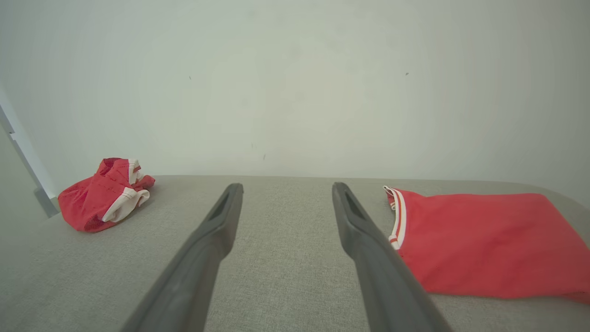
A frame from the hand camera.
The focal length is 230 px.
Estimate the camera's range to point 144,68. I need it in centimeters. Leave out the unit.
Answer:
64.2
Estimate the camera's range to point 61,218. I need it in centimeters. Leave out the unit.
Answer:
46.1
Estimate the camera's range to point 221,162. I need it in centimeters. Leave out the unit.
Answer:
70.1
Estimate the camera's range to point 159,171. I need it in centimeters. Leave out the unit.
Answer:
77.9
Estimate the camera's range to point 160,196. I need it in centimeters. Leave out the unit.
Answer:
48.1
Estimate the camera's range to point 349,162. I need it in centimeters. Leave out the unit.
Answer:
59.9
